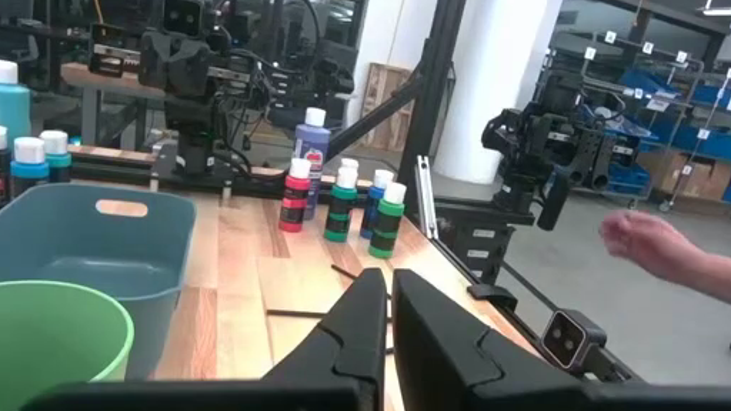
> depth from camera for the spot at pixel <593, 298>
About 261.9 cm.
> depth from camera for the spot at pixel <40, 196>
About 41.5 cm.
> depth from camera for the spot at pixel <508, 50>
About 357.5 cm.
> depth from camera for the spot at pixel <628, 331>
About 233.4 cm.
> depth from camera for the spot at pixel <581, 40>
About 443.1 cm.
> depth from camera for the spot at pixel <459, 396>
About 6.3 cm.
